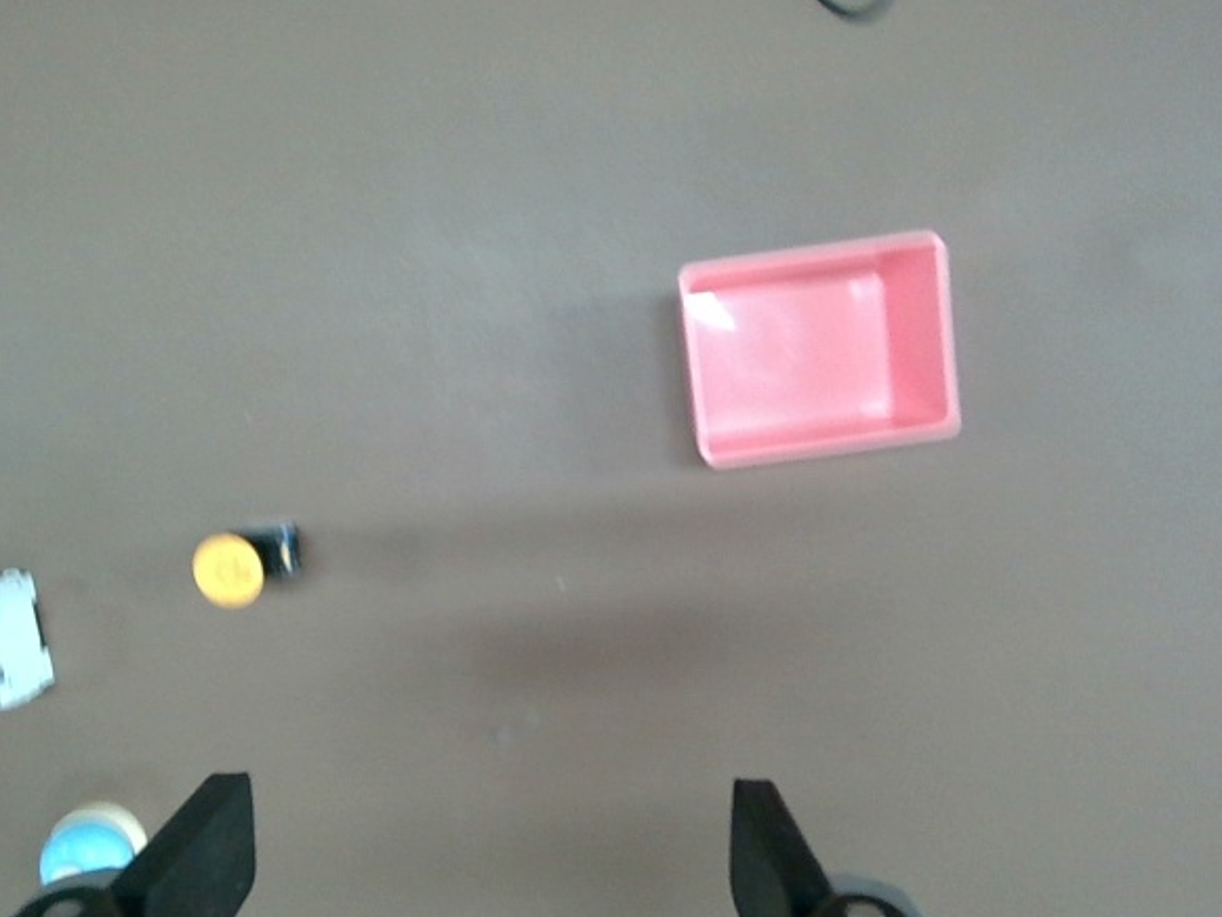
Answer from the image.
width of the yellow cap in scene: 4 cm
measured depth of the pink tray: 51 cm
